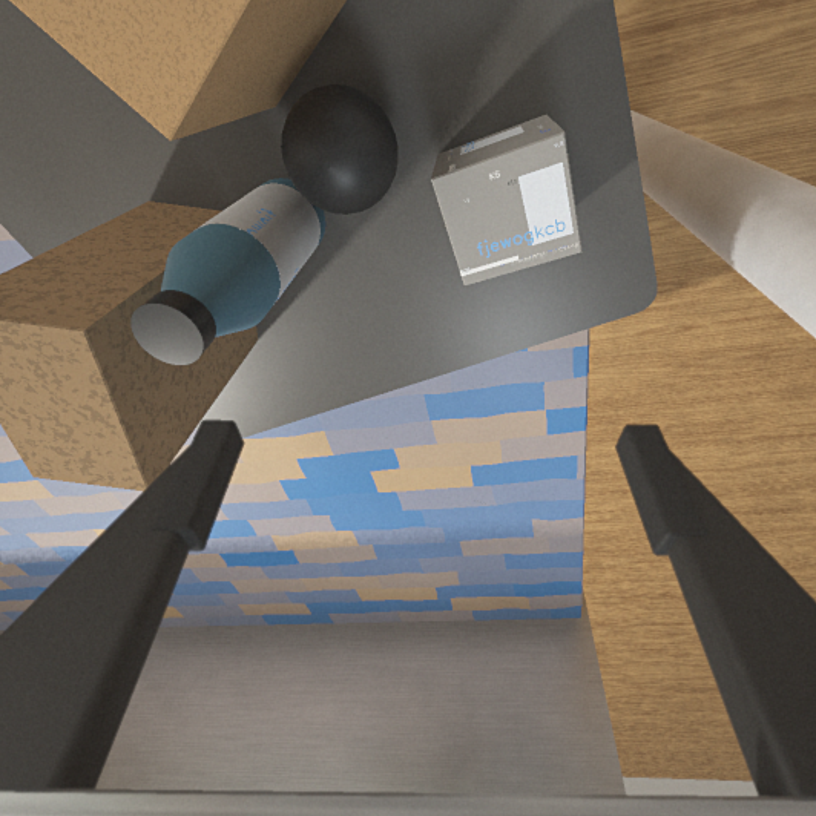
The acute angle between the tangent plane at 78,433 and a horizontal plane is 0 degrees.
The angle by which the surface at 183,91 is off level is 1 degree.
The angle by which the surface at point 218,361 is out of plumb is 0 degrees.
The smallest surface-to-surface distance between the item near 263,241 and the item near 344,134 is 10 mm.
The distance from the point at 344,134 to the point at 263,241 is 69 mm.
